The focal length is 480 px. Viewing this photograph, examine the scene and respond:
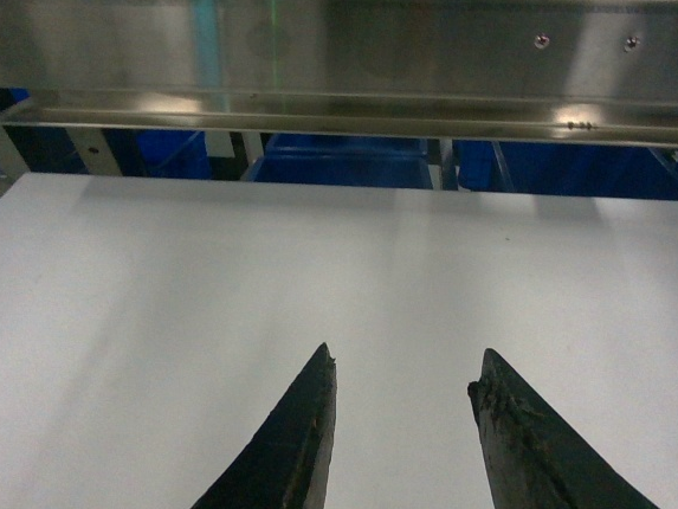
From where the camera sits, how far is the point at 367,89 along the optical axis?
33.7cm

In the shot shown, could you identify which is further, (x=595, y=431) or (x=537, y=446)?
(x=595, y=431)

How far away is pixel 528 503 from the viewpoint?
0.072 metres

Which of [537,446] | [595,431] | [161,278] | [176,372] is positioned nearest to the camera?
[537,446]

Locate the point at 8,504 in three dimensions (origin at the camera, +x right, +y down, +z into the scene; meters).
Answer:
(-0.186, 0.142, 0.279)

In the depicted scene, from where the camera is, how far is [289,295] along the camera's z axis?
374mm

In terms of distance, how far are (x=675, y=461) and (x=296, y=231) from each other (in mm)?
316

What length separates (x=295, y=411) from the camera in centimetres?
7.8

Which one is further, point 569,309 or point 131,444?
point 569,309

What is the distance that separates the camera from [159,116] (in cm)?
40.2

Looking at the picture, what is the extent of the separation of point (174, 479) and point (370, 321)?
0.161 m

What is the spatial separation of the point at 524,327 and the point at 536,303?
0.026m

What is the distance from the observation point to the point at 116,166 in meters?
0.606

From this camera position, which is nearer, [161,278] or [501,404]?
[501,404]

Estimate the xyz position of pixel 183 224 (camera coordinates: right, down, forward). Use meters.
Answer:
(-0.141, -0.027, 0.444)

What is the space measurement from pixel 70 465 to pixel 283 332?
0.151 m

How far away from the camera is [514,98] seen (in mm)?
330

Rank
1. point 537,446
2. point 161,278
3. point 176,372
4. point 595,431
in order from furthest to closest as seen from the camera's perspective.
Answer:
point 161,278, point 176,372, point 595,431, point 537,446

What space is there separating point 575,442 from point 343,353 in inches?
10.55

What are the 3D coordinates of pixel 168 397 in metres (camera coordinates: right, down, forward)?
(-0.112, 0.095, 0.320)

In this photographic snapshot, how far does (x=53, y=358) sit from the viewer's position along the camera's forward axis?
349mm

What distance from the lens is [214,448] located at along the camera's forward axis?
0.962 ft

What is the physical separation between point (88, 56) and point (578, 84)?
0.347 meters
